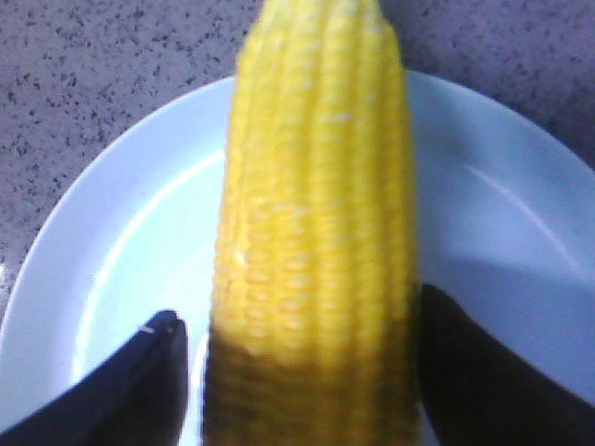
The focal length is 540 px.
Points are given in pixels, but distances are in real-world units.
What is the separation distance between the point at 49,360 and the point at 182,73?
9.9 centimetres

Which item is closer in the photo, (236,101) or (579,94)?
(236,101)

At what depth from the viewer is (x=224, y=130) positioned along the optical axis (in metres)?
0.16

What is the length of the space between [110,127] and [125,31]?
0.04 metres

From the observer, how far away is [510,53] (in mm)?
151

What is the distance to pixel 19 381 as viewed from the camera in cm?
16.0

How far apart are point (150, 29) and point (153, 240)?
0.07m

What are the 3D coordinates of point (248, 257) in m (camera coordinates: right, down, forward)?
(-0.010, 0.007, 0.109)

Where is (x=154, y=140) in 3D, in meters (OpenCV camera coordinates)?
(-0.042, -0.025, 0.158)

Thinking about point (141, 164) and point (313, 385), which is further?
point (141, 164)

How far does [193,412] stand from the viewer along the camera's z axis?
159 millimetres

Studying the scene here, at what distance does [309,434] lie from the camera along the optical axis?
0.10 meters

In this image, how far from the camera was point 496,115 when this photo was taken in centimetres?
13.0

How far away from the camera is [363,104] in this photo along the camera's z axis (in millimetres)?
110

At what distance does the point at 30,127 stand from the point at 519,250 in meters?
0.17

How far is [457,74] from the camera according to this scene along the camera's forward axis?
0.502ft

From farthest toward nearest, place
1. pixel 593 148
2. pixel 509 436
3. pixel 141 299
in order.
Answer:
pixel 141 299 → pixel 593 148 → pixel 509 436

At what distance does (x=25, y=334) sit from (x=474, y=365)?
13.1 cm

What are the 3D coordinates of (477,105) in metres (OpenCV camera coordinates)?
(0.044, -0.029, 0.131)

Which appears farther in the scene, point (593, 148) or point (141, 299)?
point (141, 299)

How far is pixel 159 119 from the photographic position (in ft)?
0.51

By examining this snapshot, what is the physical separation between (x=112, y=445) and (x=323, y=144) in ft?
0.21

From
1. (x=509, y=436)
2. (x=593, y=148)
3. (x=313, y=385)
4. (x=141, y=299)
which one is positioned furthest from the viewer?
(x=141, y=299)
